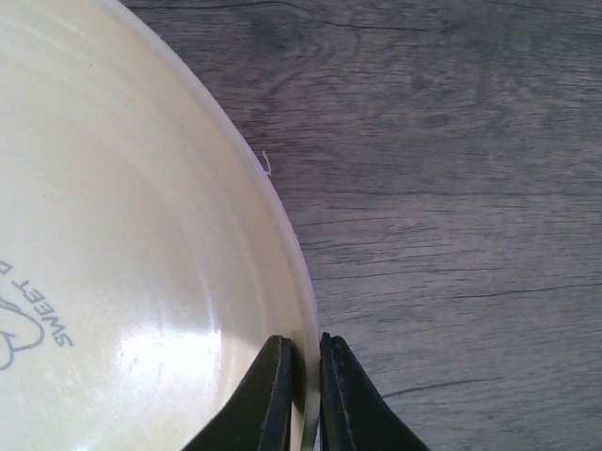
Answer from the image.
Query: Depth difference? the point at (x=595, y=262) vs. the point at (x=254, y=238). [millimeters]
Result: 58 mm
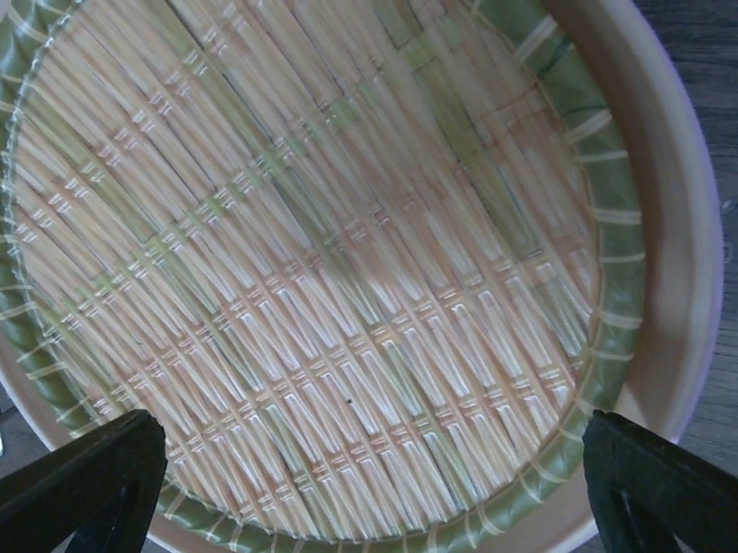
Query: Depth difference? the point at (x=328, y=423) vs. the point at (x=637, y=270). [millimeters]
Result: 43 mm
